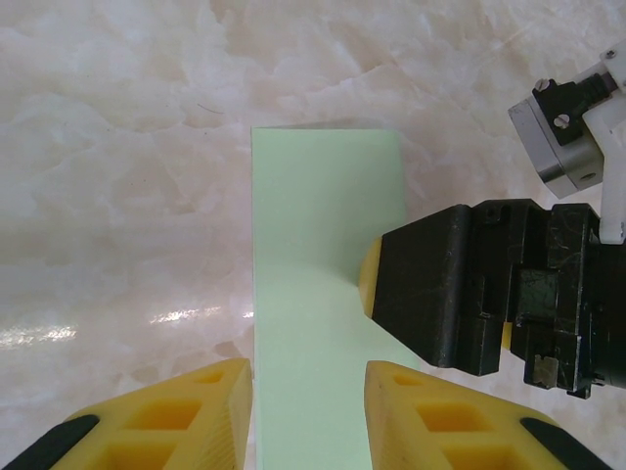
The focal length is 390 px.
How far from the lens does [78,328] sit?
0.520ft

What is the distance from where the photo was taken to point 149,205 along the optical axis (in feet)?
0.583

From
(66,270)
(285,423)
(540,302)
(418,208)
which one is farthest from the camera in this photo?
(418,208)

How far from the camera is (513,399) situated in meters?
0.265

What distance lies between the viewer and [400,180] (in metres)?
0.248

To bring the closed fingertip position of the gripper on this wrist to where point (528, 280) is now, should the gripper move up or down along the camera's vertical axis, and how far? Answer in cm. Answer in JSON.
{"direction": "up", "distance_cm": 2.0}

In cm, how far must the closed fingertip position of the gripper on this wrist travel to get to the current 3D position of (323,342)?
11.6

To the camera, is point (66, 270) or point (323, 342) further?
point (323, 342)

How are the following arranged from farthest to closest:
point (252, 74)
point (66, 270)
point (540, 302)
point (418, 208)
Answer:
point (418, 208), point (252, 74), point (66, 270), point (540, 302)

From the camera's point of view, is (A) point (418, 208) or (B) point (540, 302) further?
(A) point (418, 208)

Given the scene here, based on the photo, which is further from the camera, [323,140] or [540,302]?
[323,140]

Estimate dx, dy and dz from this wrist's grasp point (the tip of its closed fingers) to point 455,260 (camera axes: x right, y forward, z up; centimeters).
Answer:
(5.1, 4.1, 2.6)

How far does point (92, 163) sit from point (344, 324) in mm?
149

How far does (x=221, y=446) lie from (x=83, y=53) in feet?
0.604

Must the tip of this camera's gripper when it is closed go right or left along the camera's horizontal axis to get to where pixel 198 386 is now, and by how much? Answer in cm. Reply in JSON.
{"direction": "left", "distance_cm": 2.2}

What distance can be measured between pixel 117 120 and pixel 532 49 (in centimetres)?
35.5

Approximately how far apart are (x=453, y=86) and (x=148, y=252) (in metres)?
0.245

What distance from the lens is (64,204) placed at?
16.2 cm

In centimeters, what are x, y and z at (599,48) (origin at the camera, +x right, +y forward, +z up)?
(30.8, 40.2, 20.0)

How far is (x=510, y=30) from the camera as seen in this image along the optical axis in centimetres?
33.2

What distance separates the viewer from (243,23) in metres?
0.214

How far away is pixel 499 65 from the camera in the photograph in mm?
316

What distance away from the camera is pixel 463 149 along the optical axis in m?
0.281

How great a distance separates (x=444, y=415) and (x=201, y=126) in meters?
0.171

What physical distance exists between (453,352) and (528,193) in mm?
232

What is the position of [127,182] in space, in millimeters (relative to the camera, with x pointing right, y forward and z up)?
(-82, 175, 25)

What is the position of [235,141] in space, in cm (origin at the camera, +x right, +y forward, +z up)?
(-3.7, 20.1, 5.1)
